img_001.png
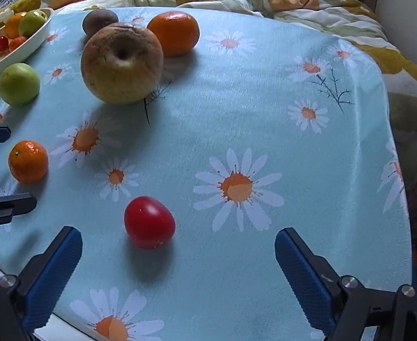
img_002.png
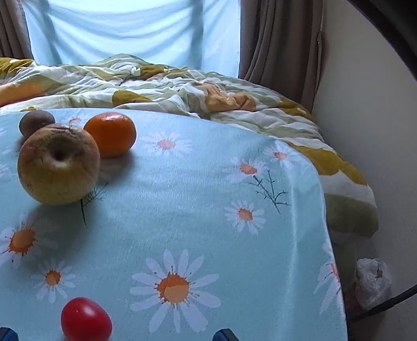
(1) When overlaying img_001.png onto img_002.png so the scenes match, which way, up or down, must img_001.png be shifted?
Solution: down
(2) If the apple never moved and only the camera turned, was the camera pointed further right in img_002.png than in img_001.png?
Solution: yes
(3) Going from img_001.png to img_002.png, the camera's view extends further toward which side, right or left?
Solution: right
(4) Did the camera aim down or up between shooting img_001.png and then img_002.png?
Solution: up
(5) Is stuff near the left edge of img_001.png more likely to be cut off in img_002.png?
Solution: yes
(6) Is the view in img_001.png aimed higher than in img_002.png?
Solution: no
